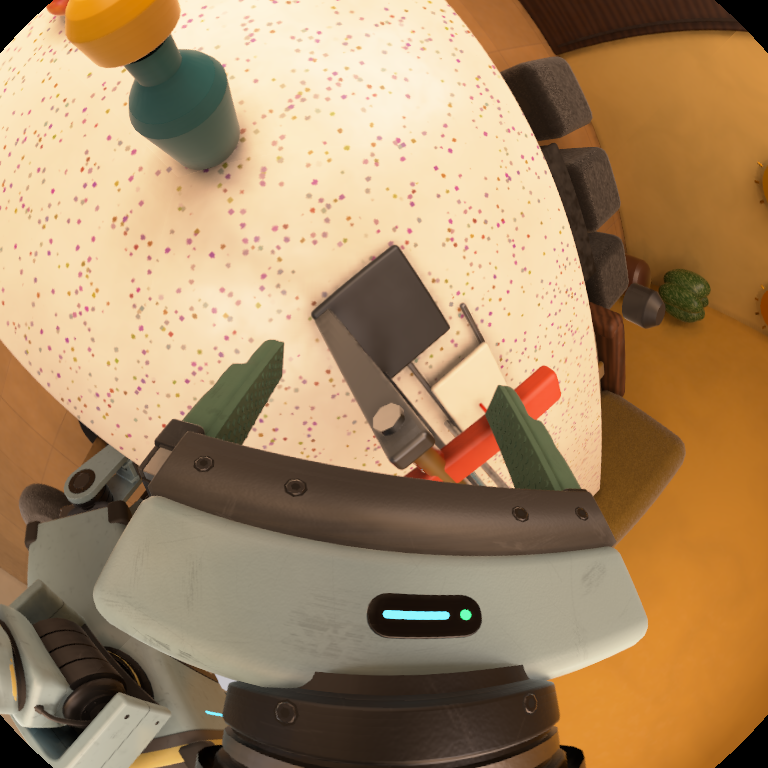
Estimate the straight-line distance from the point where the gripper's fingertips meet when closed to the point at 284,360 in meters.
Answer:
0.211

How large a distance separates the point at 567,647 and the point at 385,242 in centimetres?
33.9

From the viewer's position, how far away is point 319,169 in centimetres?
24.5

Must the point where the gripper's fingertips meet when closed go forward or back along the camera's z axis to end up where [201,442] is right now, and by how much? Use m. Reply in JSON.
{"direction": "back", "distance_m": 0.093}

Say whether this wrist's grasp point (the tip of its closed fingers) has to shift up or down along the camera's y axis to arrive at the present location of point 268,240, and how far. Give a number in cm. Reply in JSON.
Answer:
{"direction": "up", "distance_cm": 13.9}

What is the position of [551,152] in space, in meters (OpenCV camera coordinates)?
(0.606, -0.838, 0.763)

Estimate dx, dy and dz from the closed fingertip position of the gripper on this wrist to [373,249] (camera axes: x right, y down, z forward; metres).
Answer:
(-0.015, -0.141, 0.152)

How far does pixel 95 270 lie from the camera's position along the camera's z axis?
0.199 metres

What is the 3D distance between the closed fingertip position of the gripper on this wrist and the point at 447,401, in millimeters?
271

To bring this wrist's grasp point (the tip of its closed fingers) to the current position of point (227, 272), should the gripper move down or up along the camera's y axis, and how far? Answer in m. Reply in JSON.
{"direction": "up", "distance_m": 0.109}

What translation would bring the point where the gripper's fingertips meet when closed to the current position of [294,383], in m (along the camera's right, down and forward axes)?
(-0.108, 0.001, 0.192)

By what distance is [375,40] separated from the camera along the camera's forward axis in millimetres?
178

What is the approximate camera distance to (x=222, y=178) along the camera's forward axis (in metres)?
0.216

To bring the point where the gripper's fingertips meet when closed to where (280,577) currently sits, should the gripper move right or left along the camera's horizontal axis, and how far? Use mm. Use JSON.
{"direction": "left", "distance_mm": 20}

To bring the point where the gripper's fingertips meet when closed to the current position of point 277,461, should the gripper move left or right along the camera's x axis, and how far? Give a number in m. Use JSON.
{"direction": "left", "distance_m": 0.027}

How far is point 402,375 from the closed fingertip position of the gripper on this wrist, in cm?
24.1

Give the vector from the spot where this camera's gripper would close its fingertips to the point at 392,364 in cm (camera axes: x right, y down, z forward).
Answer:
(0.7, -2.1, 21.3)

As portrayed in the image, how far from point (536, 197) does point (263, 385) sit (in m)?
0.427

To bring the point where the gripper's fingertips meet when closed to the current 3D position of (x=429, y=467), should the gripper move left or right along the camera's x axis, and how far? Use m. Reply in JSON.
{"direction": "right", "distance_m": 0.021}

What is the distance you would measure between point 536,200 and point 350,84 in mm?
285
